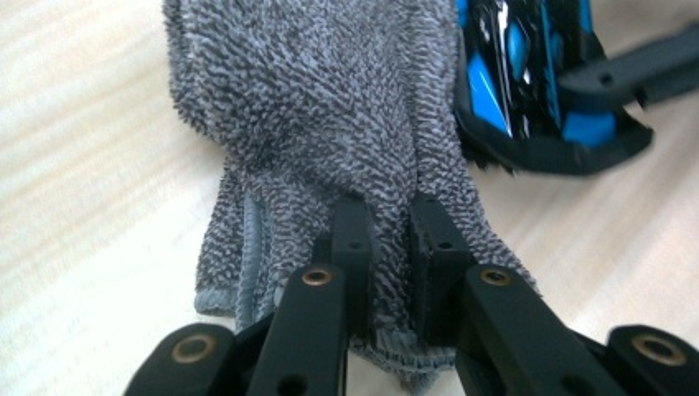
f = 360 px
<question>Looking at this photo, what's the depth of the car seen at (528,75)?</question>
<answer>121mm.</answer>
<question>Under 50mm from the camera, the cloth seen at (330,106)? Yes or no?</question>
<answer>No.</answer>
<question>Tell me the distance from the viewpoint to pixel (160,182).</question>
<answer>125mm.</answer>
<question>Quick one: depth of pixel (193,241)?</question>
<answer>121mm.</answer>
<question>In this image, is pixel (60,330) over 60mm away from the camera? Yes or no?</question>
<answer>Yes.</answer>
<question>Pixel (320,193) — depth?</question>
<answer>92mm.</answer>
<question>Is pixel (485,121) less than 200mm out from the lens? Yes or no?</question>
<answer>Yes.</answer>
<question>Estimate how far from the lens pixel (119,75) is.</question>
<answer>132mm.</answer>
